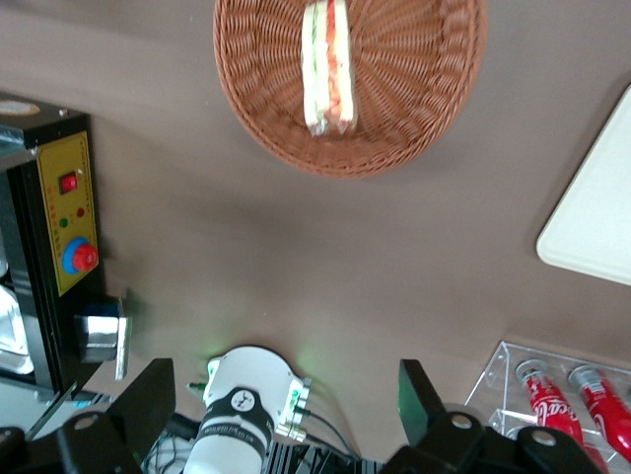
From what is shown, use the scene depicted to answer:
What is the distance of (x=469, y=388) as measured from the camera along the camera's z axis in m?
0.70

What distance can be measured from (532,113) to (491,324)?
0.33 metres

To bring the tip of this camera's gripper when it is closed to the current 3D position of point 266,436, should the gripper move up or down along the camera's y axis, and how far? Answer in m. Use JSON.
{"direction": "down", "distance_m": 0.254}

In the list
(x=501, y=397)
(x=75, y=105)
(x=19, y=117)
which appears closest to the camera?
(x=19, y=117)

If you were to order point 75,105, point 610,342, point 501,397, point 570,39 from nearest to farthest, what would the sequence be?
point 570,39
point 75,105
point 610,342
point 501,397

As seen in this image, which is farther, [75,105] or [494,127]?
[75,105]

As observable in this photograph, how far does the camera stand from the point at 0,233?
506 mm

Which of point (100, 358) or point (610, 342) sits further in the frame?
point (100, 358)

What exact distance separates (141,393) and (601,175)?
0.58 m

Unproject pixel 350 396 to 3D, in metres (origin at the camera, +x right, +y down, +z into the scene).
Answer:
(0.063, 0.302, 0.748)

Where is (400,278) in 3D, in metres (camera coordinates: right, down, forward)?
(0.131, 0.058, 0.606)

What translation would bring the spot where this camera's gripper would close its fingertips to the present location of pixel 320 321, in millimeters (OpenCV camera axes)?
(17, 86, 505)

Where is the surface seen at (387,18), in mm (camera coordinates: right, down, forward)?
(80, -255, 433)

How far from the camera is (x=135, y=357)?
0.78 m

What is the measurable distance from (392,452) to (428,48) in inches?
30.28

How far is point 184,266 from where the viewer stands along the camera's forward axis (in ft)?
2.13

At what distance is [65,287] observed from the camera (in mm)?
578

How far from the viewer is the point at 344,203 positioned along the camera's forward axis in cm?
55.9

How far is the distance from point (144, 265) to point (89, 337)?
16.3 cm

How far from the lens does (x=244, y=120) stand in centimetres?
46.5

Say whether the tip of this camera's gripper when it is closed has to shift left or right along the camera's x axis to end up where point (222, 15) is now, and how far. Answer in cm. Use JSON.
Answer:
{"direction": "left", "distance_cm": 9.2}

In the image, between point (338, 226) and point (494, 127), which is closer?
point (494, 127)

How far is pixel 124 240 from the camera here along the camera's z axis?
0.64 metres

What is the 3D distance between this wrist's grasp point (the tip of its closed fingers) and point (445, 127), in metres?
0.36

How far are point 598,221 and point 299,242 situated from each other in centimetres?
42.1

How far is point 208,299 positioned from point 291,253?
187 mm

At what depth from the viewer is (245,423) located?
0.58m
